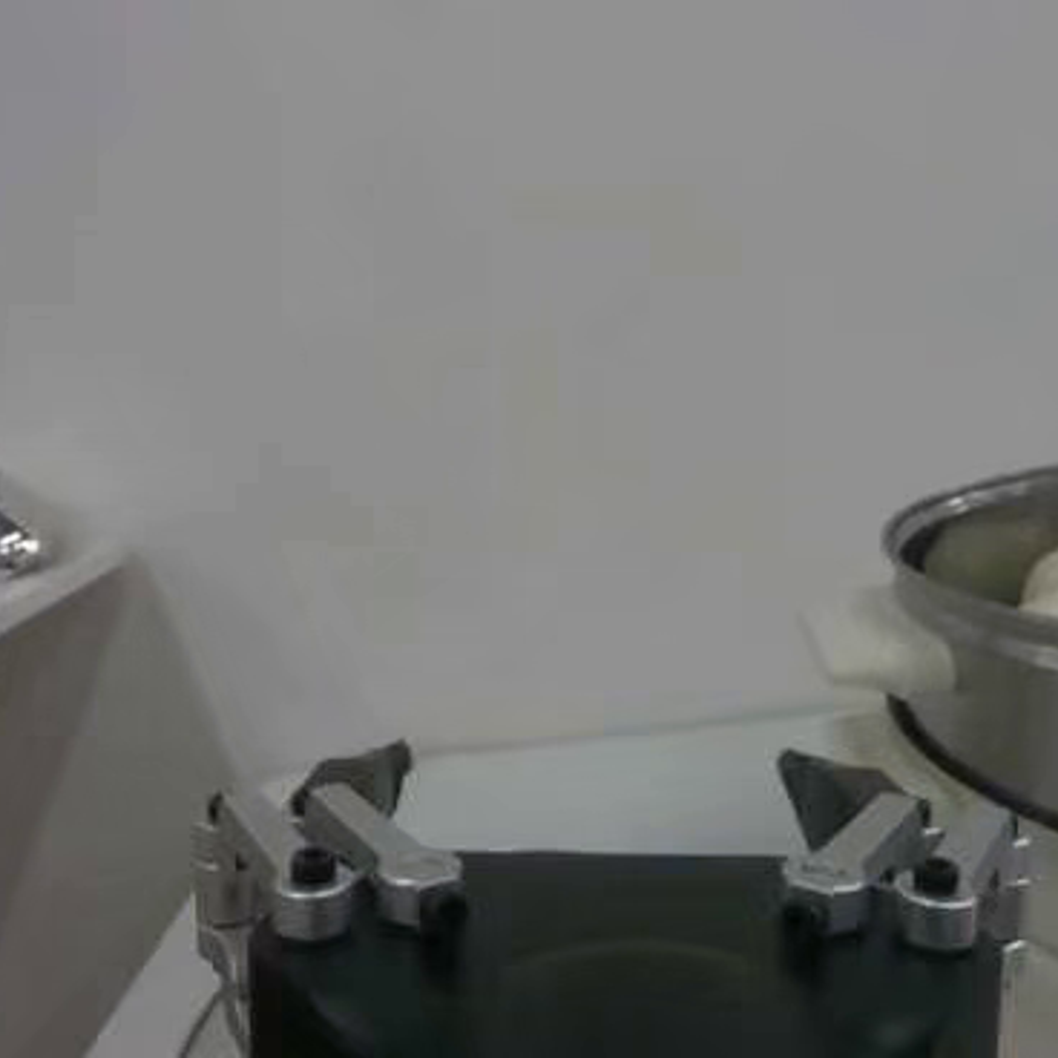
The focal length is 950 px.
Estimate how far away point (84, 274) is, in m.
0.686
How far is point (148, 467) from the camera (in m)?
0.719
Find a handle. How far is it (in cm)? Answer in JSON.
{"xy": [881, 651], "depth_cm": 35.0}
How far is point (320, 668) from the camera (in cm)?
75.4
